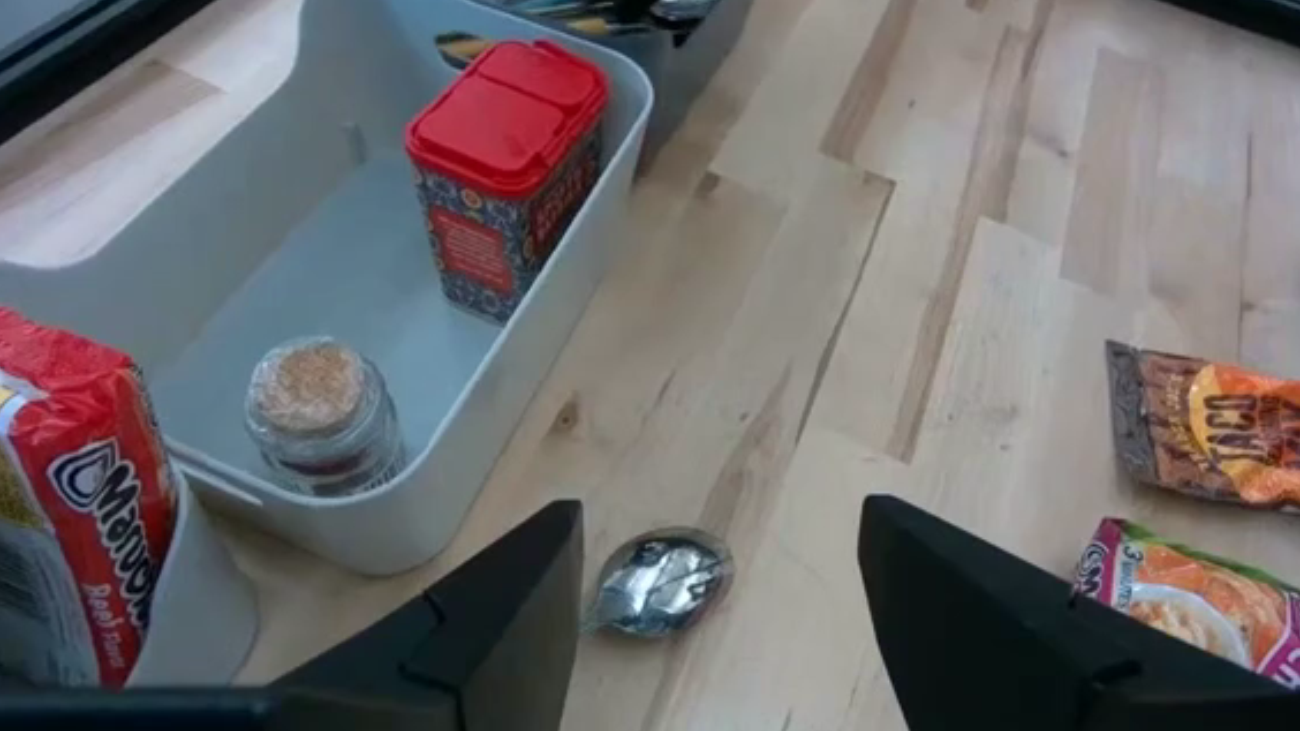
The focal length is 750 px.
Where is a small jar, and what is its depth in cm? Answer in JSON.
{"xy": [319, 404], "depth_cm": 20.3}
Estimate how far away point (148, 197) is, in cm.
31.3
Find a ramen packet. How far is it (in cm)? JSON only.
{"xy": [1241, 436], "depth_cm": 30.7}
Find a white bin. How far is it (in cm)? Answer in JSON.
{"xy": [273, 252], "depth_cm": 30.2}
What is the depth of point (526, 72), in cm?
25.2
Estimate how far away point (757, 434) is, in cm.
29.0
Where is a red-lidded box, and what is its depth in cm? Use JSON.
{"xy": [503, 139], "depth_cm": 23.6}
